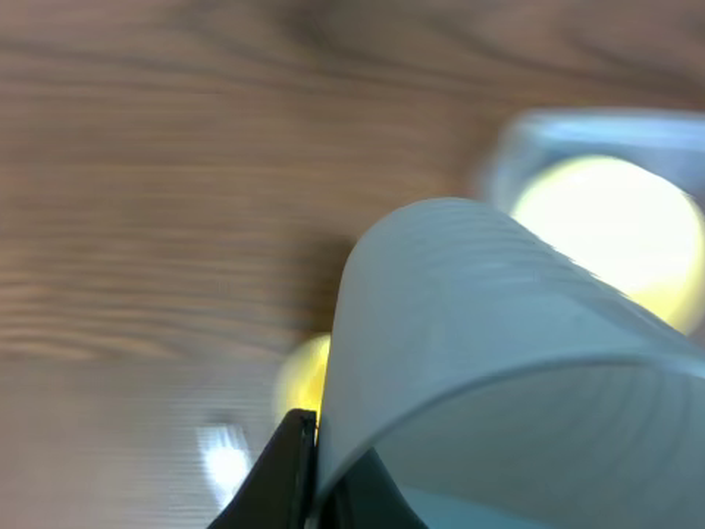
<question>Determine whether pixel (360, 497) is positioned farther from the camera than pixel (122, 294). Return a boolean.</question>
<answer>false</answer>
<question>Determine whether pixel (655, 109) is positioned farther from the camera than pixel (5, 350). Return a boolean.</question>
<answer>true</answer>
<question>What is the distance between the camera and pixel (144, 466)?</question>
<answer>about 343 millimeters</answer>
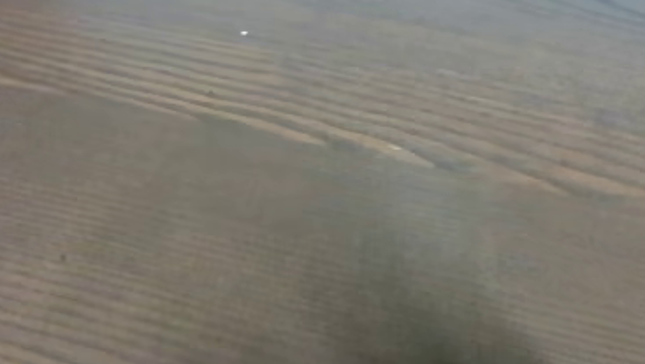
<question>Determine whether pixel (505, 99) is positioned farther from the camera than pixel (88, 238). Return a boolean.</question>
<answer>true</answer>
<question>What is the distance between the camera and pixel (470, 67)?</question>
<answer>about 381 millimeters</answer>
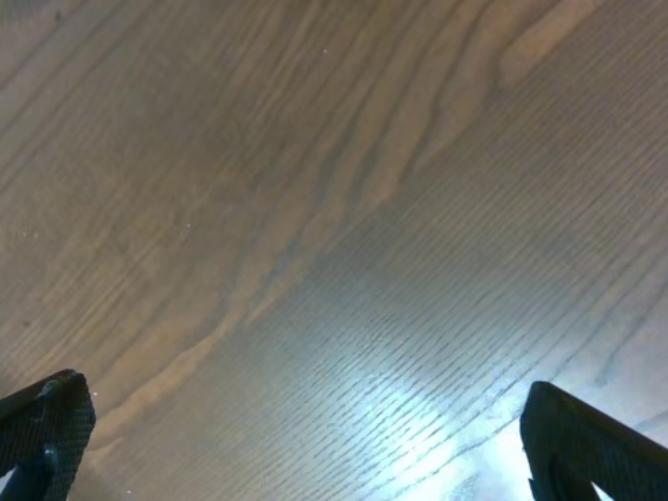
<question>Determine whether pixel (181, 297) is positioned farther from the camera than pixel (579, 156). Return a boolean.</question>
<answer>true</answer>
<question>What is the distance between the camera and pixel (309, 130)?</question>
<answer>about 283 millimeters</answer>
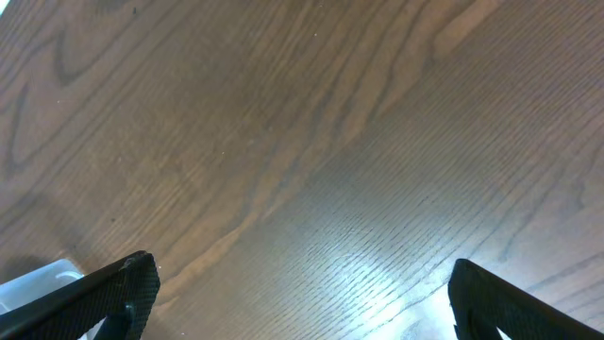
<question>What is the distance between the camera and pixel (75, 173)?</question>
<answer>about 345 millimeters</answer>
